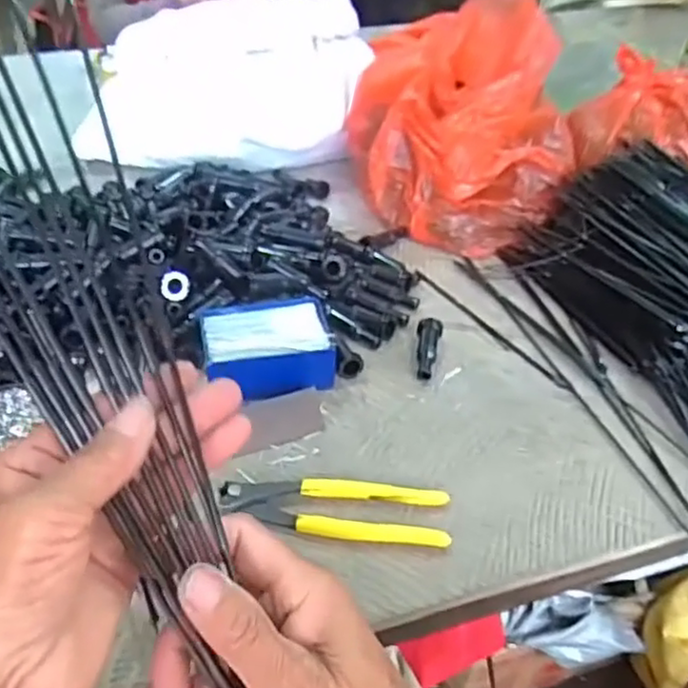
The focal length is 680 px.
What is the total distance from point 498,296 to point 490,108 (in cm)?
21.5

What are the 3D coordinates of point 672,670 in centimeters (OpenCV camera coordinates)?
(49.4, 49.2, 102.8)

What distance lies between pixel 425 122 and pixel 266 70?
0.236 meters

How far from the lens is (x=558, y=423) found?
572 millimetres

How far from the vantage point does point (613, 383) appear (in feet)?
2.066

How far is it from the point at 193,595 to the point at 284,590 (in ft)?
0.112

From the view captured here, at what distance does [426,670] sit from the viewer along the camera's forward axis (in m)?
0.846

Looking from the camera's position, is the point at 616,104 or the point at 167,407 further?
the point at 616,104

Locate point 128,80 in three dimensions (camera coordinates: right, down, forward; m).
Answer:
(-0.284, -0.348, 0.900)

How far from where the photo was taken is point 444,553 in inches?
18.35

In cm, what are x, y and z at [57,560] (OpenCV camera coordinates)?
(-8.7, 6.6, 20.3)

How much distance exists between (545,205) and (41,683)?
0.745 meters

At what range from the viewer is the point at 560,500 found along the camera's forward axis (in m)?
0.511

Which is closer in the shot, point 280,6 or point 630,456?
point 630,456

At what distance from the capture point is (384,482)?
50.0cm

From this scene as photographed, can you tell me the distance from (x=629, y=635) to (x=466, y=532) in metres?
0.721

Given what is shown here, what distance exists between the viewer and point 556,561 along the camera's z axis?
469 millimetres

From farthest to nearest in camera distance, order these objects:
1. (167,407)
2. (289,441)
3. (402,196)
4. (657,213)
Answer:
1. (402,196)
2. (657,213)
3. (289,441)
4. (167,407)

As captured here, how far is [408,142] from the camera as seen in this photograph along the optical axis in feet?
2.702

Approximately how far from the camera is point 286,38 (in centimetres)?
88.3

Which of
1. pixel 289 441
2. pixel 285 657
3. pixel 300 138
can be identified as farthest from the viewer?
pixel 300 138

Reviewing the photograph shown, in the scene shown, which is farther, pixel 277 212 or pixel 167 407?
pixel 277 212

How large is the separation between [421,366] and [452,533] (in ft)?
0.575
